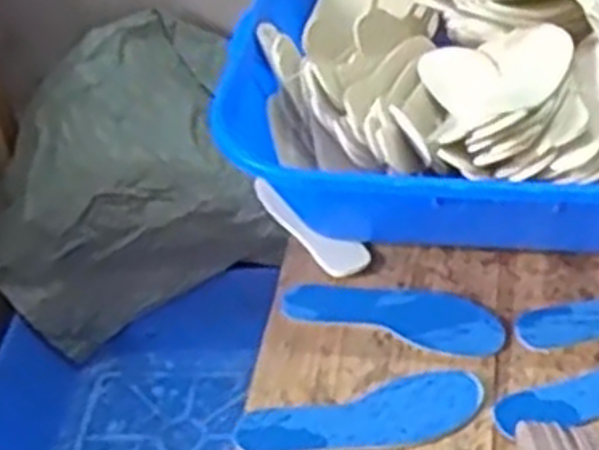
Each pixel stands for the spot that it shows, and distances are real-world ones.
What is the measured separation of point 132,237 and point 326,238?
0.81 meters

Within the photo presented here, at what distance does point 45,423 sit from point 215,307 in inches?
14.75

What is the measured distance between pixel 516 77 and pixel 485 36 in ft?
0.33

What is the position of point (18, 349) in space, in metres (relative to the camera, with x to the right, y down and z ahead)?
(-0.516, 0.231, 1.993)

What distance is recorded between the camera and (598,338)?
105.7 cm

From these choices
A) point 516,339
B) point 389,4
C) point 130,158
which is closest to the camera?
point 516,339

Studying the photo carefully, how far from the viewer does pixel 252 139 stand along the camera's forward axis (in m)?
1.12

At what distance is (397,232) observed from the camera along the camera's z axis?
1161 millimetres

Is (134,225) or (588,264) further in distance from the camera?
(134,225)

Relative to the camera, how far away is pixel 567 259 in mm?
1157

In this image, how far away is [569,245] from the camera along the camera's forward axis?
1.13 metres

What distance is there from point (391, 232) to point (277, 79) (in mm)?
230

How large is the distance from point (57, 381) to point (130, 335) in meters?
0.16

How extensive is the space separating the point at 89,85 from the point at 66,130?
9.4cm

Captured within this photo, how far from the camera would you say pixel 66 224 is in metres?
1.95

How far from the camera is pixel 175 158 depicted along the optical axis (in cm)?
190.0

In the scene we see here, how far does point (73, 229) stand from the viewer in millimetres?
1942

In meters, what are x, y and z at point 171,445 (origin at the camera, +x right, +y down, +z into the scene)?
(-0.236, 0.410, 1.962)

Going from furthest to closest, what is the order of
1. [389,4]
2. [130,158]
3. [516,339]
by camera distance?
1. [130,158]
2. [389,4]
3. [516,339]

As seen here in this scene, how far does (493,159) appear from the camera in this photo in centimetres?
102.4

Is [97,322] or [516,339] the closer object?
[516,339]

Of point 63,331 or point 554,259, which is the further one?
point 63,331

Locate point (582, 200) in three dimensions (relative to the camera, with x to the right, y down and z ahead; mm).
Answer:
(279, -25, 1004)
